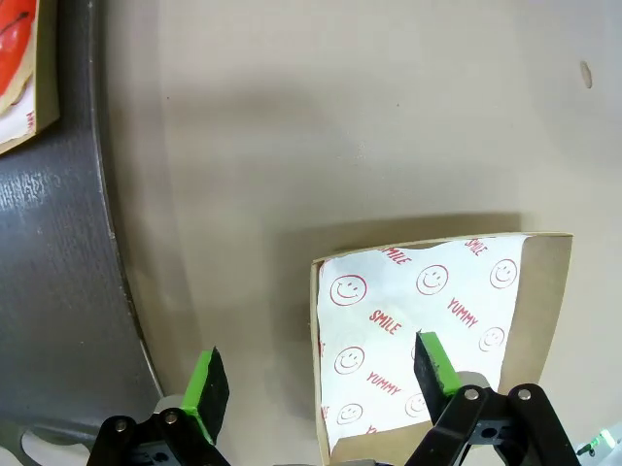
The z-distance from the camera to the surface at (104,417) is 191mm.
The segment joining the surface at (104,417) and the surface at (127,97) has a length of 204mm.
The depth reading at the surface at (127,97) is 139mm.
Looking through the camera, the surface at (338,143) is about 153mm away.
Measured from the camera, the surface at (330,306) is 168mm away.
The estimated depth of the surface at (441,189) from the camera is 162mm.
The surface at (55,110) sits 128mm from the camera.
